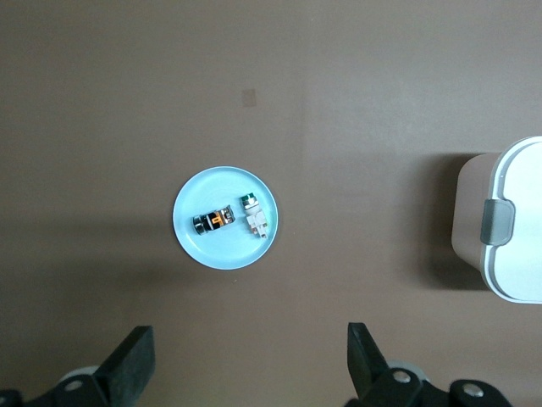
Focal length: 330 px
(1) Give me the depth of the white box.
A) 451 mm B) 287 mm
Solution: A
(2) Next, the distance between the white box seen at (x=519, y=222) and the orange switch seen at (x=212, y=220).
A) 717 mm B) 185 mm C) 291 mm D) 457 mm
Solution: D
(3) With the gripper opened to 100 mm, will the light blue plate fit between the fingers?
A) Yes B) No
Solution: B
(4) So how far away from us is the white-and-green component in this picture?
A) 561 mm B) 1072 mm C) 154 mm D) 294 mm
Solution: A
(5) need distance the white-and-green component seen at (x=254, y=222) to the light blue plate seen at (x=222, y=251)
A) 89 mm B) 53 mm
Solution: A
